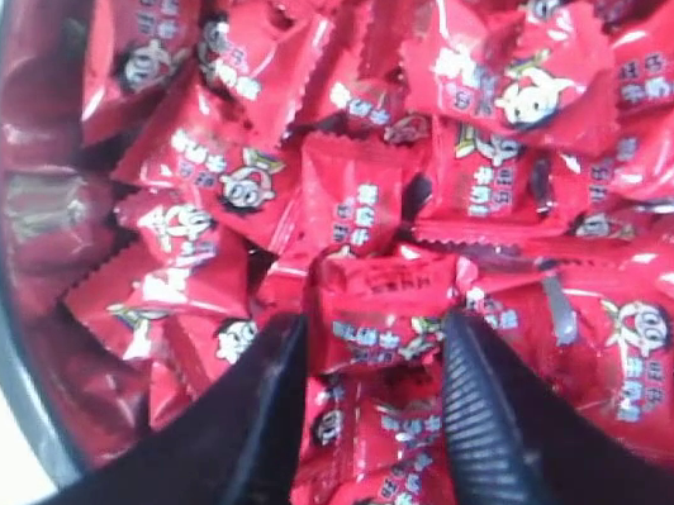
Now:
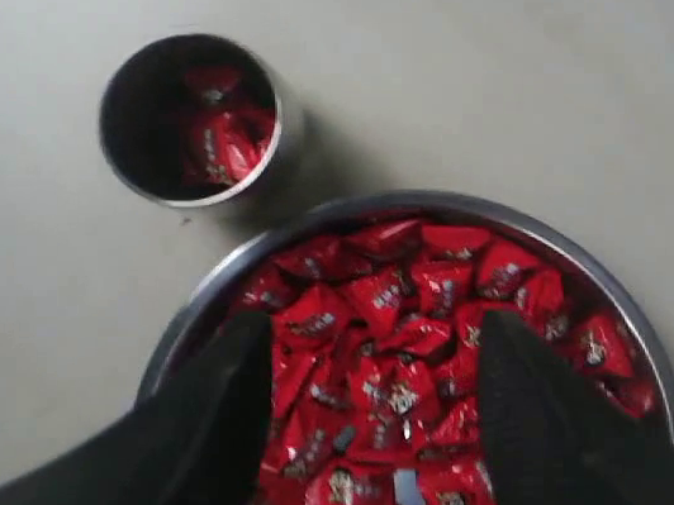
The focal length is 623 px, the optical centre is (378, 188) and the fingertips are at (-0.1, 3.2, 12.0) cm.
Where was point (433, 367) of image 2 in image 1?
[611, 32]
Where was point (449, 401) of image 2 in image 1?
[645, 113]
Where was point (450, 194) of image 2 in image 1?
out of view
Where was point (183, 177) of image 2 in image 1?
out of view
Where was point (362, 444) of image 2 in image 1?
[450, 207]
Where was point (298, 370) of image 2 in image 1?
[300, 54]
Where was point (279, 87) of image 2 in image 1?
out of view
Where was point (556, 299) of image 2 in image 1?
out of view
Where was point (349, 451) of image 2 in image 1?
[422, 219]
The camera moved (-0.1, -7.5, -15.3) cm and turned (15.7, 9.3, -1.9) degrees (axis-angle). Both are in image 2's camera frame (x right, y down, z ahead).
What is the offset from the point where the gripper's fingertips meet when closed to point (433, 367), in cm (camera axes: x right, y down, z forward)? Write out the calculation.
Same point in image 1: (611, 32)
Lens distortion: small
Corrected for the turn = (611, 32) rotated by (-15.7, -9.3, 1.9) degrees = (498, 215)
Shift in y = 215 - 367 = -152 px
Pixels from centre = 215 - 188 = 27 px
Depth = (focal length * move down - pixels from centre * move ahead) / shift = (623 * (-7.5) - 27 * (-15.3)) / (-152) = (-4672.5 - (-413.1)) / (-152) = -4259.4 / (-152) = 28.0 cm
Right of the camera = (x - centre x) * depth / focal length = (433 - 378) * 28.0 / 623 = 2.5 cm
Down from the camera = (y - centre y) * depth / focal length = (367 - 188) * 28.0 / 623 = 8.0 cm
Offset = (right, down, depth) - fingertips = (2.5, 8.0, 28.0) - (-0.1, 3.2, 12.0) = (2.6, 4.8, 16.0) cm
Between the fingers? no
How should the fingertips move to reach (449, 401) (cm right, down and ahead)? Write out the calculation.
Same point in image 1: (645, 113)
Lens distortion: small
Corrected for the turn = (645, 113) rotated by (-15.7, -9.3, 1.9) degrees = (532, 292)
Shift in y = 292 - 401 = -109 px
Pixels from centre = 292 - 188 = 104 px
Depth = (focal length * move down - pixels from centre * move ahead) / shift = (623 * (-7.5) - 104 * (-15.3)) / (-109) = (-4672.5 - (-1591.2)) / (-109) = -3081.3 / (-109) = 28.3 cm
Right of the camera = (x - centre x) * depth / focal length = (449 - 378) * 28.3 / 623 = 3.2 cm
Down from the camera = (y - centre y) * depth / focal length = (401 - 188) * 28.3 / 623 = 9.7 cm
Offset = (right, down, depth) - fingertips = (3.2, 9.7, 28.3) - (-0.1, 3.2, 12.0) = (3.3, 6.5, 16.3) cm
Between the fingers? no
